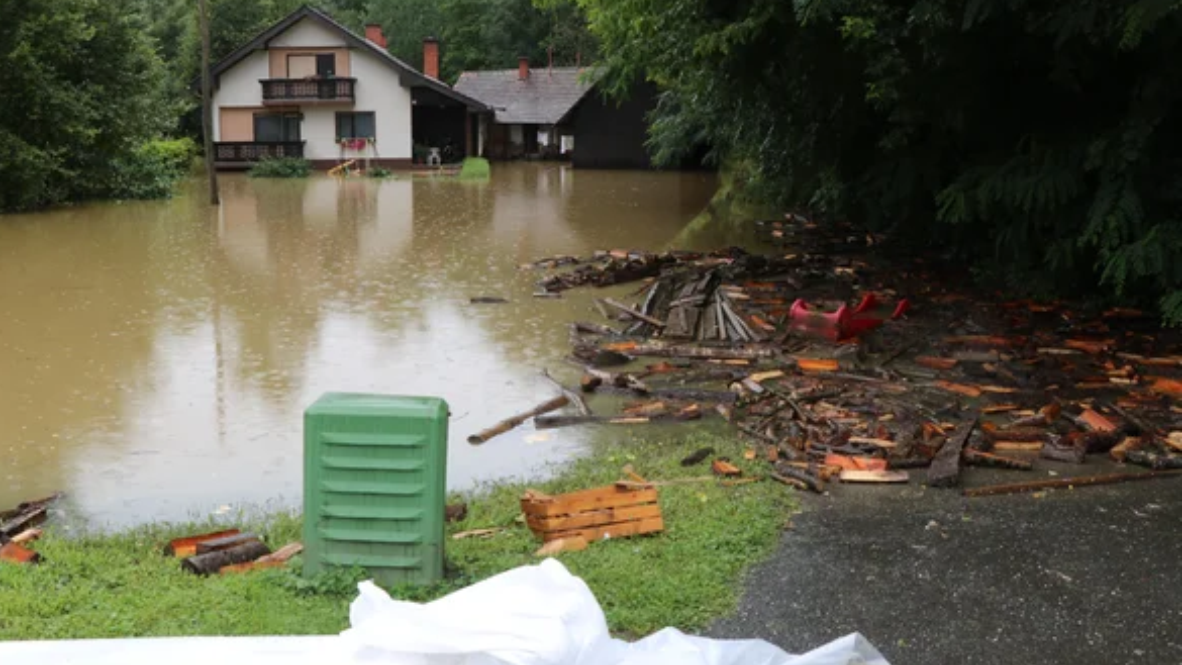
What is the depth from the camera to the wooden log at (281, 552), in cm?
650.2
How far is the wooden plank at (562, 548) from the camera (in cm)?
639.8
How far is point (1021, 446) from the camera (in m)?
8.414
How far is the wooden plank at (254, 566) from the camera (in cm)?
629.7
